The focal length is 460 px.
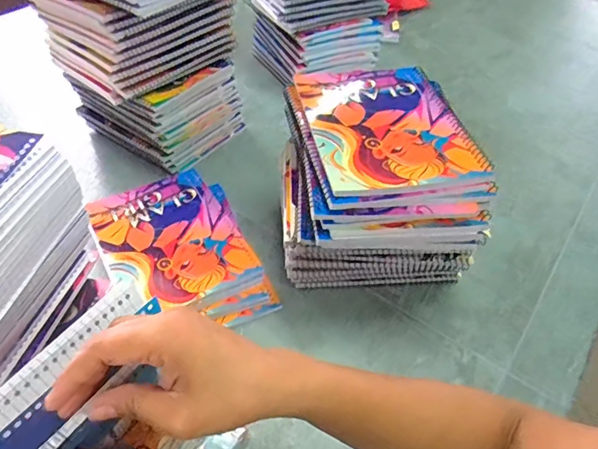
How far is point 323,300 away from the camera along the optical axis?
526 mm

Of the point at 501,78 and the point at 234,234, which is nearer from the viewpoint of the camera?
the point at 234,234

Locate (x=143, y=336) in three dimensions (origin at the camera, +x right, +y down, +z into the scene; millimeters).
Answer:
(-80, 58, 237)

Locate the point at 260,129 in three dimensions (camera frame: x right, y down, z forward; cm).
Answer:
(-6.5, -15.9, 76.6)

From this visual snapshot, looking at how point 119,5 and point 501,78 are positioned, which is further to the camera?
point 501,78

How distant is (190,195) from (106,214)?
10.2cm

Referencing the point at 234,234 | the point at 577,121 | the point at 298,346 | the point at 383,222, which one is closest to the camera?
the point at 383,222

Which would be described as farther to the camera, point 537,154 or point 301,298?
point 537,154

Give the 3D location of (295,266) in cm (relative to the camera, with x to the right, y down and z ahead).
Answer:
(-0.4, 4.5, 49.8)

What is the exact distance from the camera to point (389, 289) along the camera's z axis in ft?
1.777

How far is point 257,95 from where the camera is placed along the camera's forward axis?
2.738 feet

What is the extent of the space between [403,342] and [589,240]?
0.338 meters

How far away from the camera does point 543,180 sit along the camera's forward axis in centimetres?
75.2

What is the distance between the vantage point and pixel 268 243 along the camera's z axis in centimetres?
59.2

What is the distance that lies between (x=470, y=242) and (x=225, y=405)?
289 mm

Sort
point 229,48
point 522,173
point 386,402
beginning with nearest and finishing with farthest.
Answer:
point 386,402 → point 229,48 → point 522,173

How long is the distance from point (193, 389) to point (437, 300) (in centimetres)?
36.6

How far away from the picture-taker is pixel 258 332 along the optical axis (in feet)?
1.630

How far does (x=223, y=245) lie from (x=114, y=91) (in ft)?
0.783

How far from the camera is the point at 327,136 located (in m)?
0.435

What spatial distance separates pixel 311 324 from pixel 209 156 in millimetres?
326

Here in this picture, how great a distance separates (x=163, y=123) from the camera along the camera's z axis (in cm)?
61.8

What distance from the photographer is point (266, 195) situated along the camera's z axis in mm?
653
